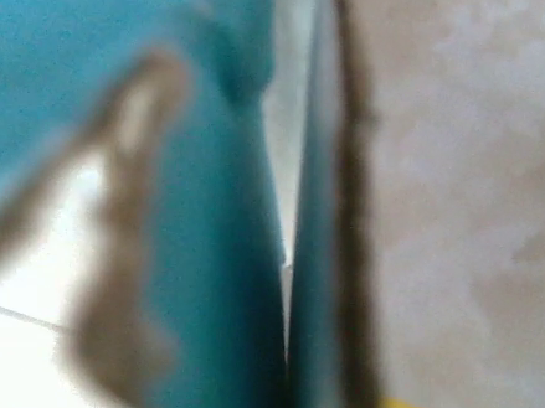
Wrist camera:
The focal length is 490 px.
Operator: Estimate depth: pixel 524,362. Give it in mm. Return JSON.
Robot: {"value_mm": 151}
Operator: Estimate depth: pixel 234,117. Give it in mm. Return JSON.
Robot: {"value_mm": 185}
Operator: Estimate depth: pixel 524,101. Give it in mm. Return JSON.
Robot: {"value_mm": 178}
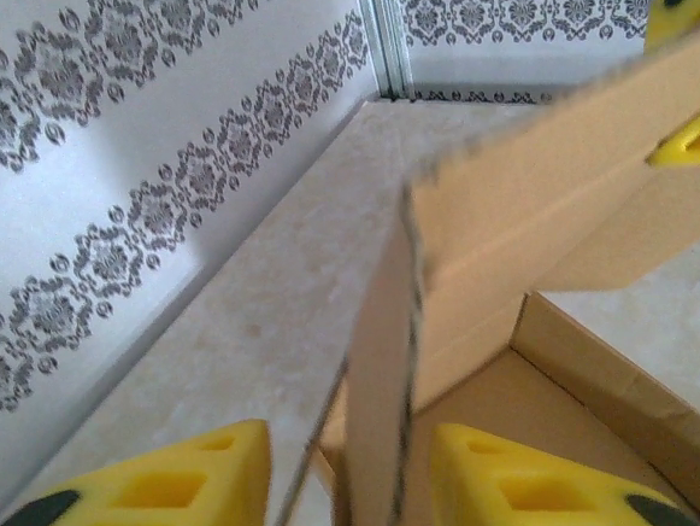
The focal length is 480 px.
Operator: Estimate depth: pixel 142,235. Give it in mm. Return JSON.
Robot: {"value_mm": 417}
Operator: Estimate depth: pixel 286,274. Give it in mm. Return JSON.
Robot: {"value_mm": 435}
Operator: Estimate depth: pixel 170,98. Give it in mm. Return JSON.
Robot: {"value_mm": 415}
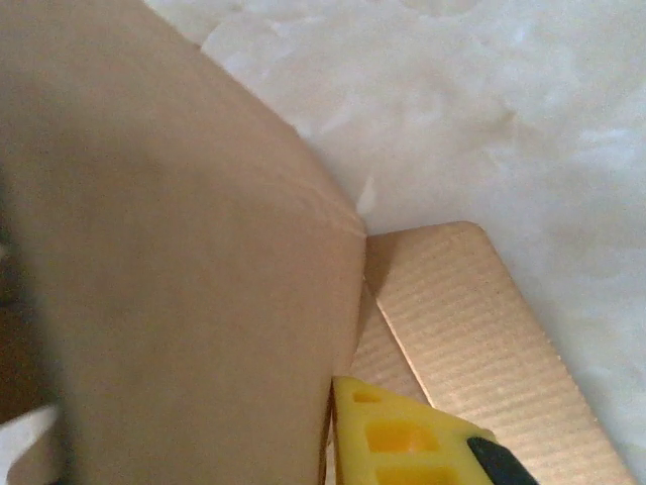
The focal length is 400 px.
Operator: Estimate depth: pixel 510,63. Give it in mm. Return JSON.
Robot: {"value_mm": 143}
Operator: Estimate depth: pixel 517,301. Give it in mm. Return JSON.
Robot: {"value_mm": 139}
Operator: Estimate depth: pixel 257,46. Give it in mm. Return JSON.
Robot: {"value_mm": 177}
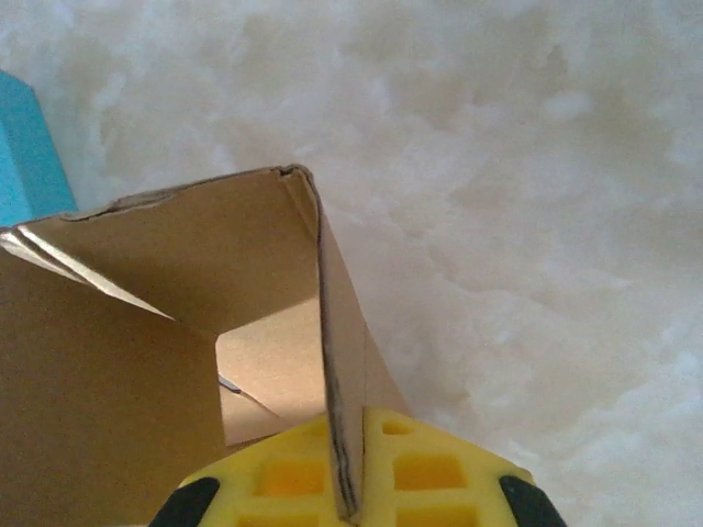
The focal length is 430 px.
Operator: Estimate depth: pixel 406,258. Give it in mm. Return JSON.
Robot: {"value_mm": 192}
Operator: Estimate depth: pixel 644,201. Give it in mm. Return JSON.
Robot: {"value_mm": 167}
Operator: Estimate depth: pixel 372,74. Give it in mm. Return JSON.
Robot: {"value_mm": 201}
